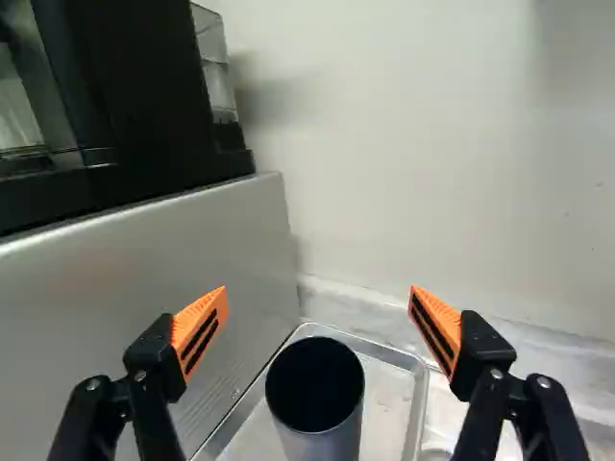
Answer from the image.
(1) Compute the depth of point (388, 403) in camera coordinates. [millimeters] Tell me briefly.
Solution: The depth of point (388, 403) is 331 mm.
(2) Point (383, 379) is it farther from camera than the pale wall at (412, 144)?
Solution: yes
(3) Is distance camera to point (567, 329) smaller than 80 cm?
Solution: yes
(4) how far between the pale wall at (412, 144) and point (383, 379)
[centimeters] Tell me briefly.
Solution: The straight-line distance between the pale wall at (412, 144) and point (383, 379) is 36.2 cm.
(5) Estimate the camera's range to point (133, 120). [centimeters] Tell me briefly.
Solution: The distance between the lens and point (133, 120) is 20.2 cm.
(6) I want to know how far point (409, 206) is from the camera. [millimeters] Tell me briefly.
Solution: The range from the camera to point (409, 206) is 349 mm.
